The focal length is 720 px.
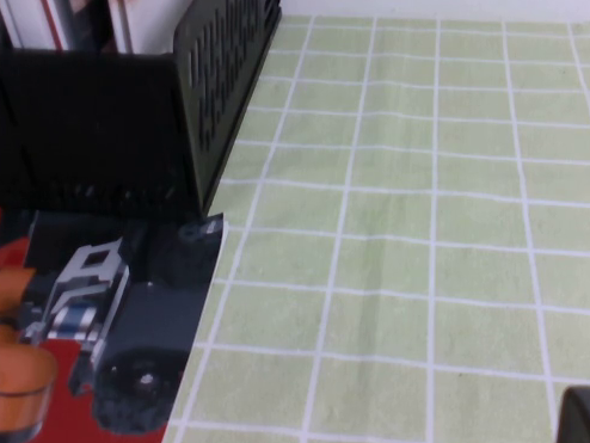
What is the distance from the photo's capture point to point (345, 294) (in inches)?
13.59

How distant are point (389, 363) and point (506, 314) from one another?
0.209ft

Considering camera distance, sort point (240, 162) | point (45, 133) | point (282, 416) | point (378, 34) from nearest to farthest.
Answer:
1. point (282, 416)
2. point (45, 133)
3. point (240, 162)
4. point (378, 34)

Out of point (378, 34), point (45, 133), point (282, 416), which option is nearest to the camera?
point (282, 416)

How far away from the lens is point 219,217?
1.287 feet

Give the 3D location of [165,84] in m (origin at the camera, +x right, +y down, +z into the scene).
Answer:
(-0.059, -0.063, 0.336)

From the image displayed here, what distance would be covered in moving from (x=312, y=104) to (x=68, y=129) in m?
0.180

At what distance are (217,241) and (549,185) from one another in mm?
190

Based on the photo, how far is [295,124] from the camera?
0.469 m

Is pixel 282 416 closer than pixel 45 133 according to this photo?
Yes

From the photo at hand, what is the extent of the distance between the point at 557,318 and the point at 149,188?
0.693 feet

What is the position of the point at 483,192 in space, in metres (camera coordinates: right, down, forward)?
(0.106, -0.016, 0.406)

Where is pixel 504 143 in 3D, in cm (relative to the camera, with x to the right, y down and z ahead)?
(12.9, -4.8, 44.4)

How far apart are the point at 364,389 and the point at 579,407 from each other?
202mm

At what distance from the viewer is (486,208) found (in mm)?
395

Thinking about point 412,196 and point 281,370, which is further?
point 412,196

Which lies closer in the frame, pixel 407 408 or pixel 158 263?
pixel 407 408

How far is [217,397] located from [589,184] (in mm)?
246

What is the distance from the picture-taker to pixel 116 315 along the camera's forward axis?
1.113 ft

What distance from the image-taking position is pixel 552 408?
291mm

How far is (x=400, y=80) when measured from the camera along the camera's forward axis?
1.676ft

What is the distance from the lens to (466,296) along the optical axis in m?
0.342

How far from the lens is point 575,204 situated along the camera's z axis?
0.394 m
